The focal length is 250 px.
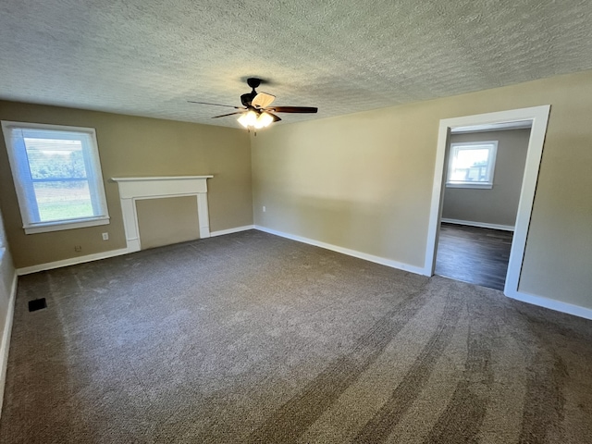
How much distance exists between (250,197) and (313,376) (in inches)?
183

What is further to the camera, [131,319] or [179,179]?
[179,179]

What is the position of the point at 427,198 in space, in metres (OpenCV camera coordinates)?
(1.74, -0.31, 3.35)

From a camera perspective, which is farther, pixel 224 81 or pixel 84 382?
pixel 224 81

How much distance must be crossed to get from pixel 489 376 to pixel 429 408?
0.60m

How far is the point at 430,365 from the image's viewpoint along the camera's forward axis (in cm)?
190

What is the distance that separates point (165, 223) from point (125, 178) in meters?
1.02

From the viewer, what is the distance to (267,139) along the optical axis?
5344 millimetres

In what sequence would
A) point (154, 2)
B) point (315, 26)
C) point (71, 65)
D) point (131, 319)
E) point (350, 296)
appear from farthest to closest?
1. point (350, 296)
2. point (131, 319)
3. point (71, 65)
4. point (315, 26)
5. point (154, 2)

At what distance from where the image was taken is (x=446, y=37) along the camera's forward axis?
167 cm

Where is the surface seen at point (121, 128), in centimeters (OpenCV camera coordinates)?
(-278, -149, 404)

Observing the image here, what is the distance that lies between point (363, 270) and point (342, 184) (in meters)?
1.46

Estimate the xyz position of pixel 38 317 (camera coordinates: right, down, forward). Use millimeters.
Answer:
(-2536, 943, 2498)

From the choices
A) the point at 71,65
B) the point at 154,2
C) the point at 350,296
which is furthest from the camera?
the point at 350,296

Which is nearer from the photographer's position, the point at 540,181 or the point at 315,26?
the point at 315,26

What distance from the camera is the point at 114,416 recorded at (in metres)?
1.51

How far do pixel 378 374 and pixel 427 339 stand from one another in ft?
2.15

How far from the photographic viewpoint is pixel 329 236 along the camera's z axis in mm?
4625

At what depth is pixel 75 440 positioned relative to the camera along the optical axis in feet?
4.50

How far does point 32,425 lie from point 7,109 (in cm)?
375

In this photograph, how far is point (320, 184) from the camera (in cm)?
459

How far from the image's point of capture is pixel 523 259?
277cm

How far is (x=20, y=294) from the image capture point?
2949 mm
